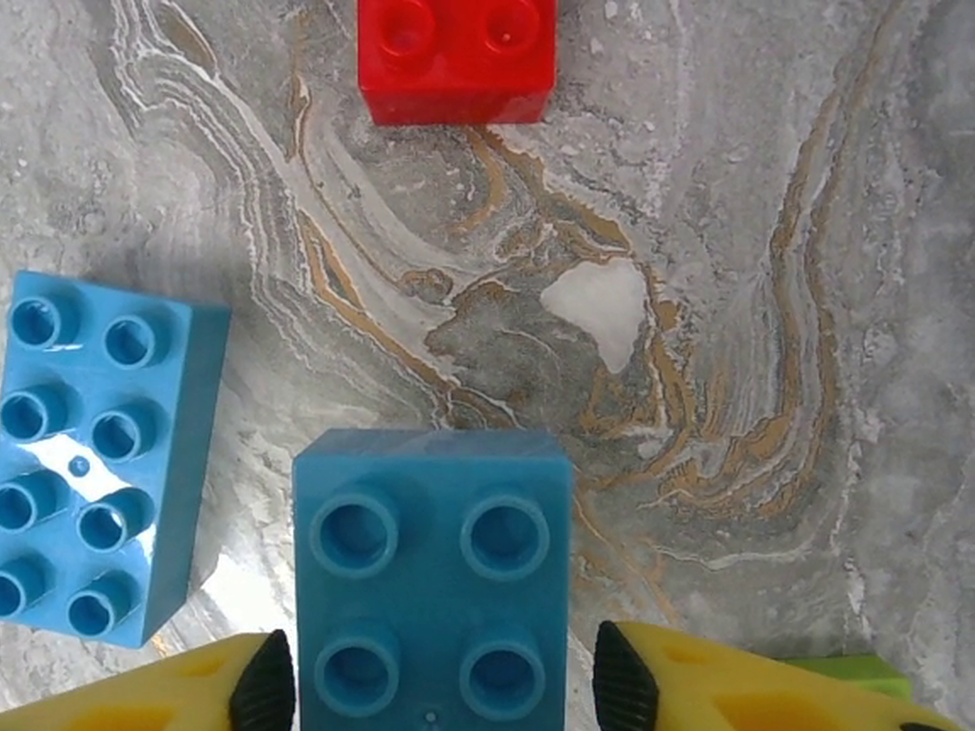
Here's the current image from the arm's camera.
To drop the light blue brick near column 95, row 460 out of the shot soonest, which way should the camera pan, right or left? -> Right
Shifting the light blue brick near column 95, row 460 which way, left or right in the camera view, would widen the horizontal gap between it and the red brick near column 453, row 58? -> Left
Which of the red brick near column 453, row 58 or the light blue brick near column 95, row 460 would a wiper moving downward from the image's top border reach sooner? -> The red brick
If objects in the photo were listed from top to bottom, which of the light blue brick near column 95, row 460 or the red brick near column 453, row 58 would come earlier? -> The red brick
